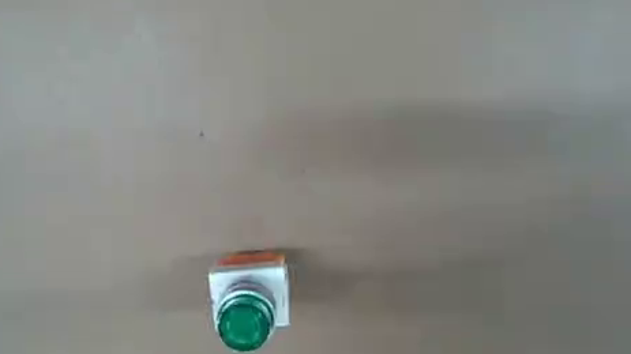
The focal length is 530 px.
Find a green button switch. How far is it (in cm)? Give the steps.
Location: (245, 317)
Endpoints: (245, 292), (245, 350)
Apparent size = 350 − 292 = 58 px
Actual size ≈ 2.4 cm
Depth = focal length × actual size ÷ apparent size = 530 × 2.4 ÷ 58 = 21.9 cm
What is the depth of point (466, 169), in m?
0.281
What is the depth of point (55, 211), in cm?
28.5
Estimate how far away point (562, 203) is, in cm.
28.6
